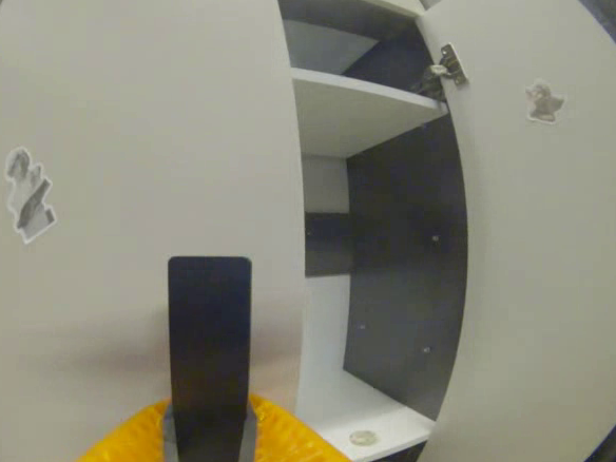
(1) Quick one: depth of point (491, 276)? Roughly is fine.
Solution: 19 centimetres.
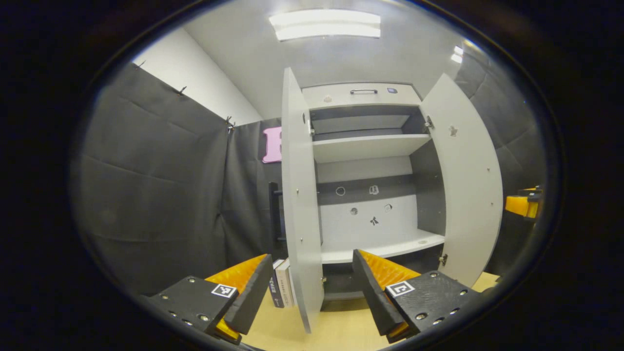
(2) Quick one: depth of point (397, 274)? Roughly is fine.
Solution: 8 centimetres.
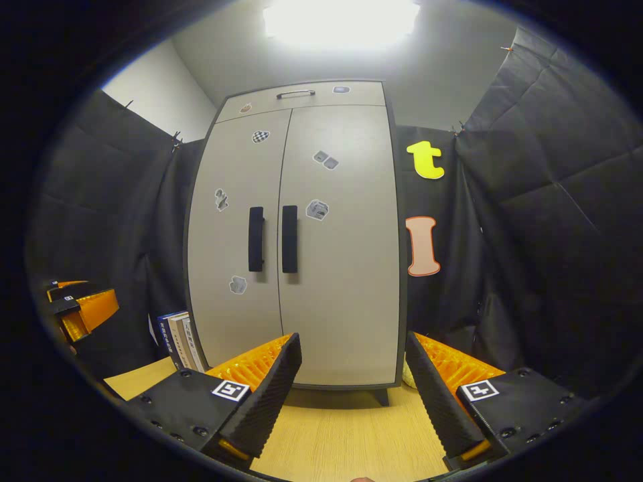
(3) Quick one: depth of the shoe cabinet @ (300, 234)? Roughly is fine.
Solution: 44 centimetres.
